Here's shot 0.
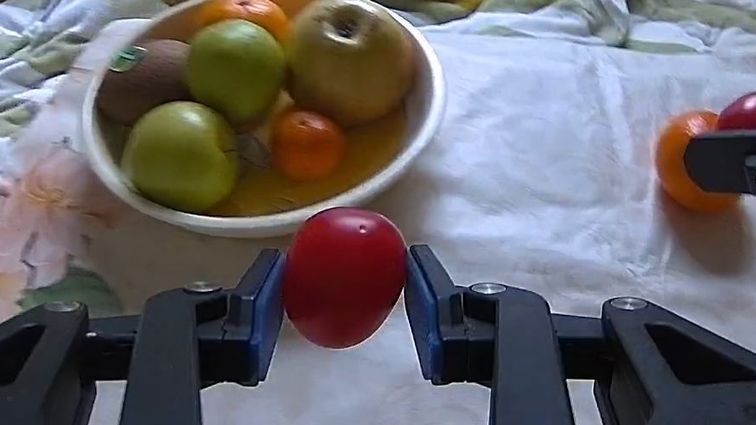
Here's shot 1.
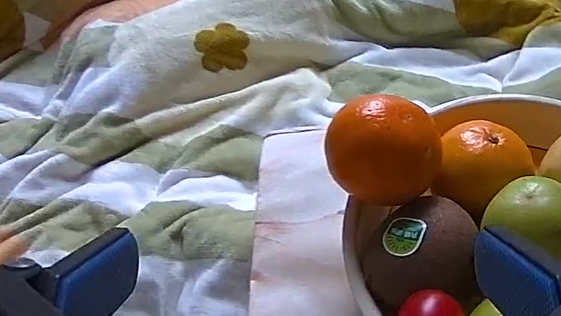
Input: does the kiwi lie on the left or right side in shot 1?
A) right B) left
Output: A)
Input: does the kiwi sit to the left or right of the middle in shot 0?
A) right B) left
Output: B)
